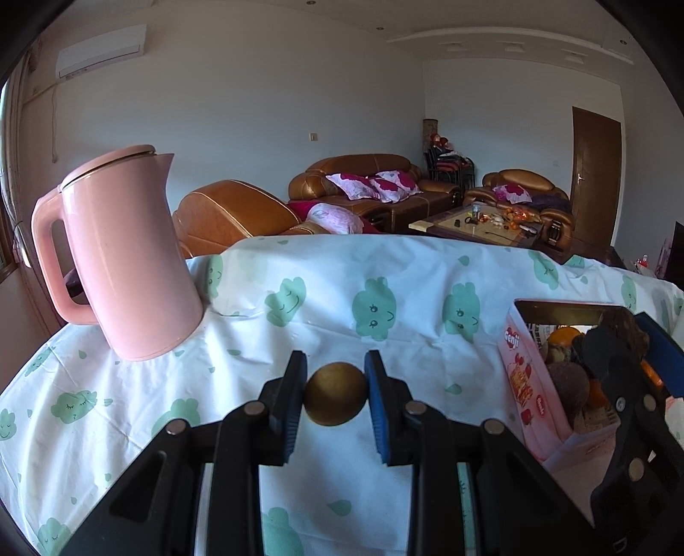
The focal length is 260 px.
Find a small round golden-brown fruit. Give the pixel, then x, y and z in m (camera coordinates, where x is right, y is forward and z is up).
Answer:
[336, 394], at (0.001, 0.098, -0.040)

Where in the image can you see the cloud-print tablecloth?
[299,325]

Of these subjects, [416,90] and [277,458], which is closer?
[277,458]

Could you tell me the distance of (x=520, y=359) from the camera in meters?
0.166

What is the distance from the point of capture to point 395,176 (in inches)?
109.36

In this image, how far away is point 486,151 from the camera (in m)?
3.235

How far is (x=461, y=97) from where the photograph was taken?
3.057 metres

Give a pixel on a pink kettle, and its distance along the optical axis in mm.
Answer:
(124, 257), 190 mm

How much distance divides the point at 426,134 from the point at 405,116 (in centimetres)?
64.4

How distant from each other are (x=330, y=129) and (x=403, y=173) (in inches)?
40.67

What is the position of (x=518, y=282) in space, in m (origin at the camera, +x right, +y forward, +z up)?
(0.199, 0.231, 0.010)

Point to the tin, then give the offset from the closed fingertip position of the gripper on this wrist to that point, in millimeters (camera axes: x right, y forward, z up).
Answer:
(530, 385), offset (143, 12, -33)

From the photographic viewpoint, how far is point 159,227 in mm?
221

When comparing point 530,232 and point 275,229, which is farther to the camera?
point 530,232

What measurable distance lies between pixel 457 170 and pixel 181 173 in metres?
3.569

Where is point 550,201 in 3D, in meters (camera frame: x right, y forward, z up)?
(2.822, 2.387, 1.191)

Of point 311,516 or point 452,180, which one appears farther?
point 452,180

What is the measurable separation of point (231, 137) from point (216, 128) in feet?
0.572

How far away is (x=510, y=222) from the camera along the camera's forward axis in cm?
160.8

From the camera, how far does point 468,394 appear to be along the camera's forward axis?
0.175 metres

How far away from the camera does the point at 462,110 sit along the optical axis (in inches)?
125.23
